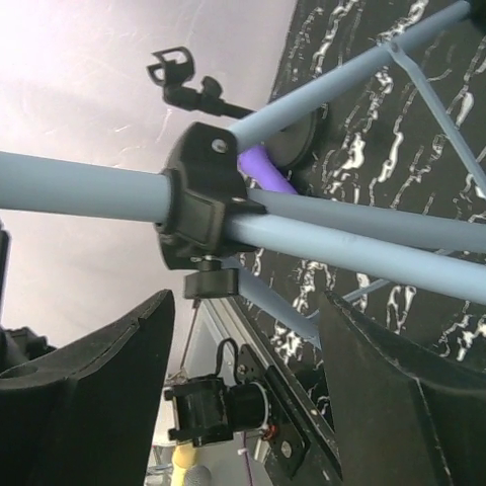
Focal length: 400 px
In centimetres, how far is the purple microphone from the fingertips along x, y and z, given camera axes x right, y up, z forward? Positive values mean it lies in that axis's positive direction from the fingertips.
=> (2.3, 12.7, 41.0)
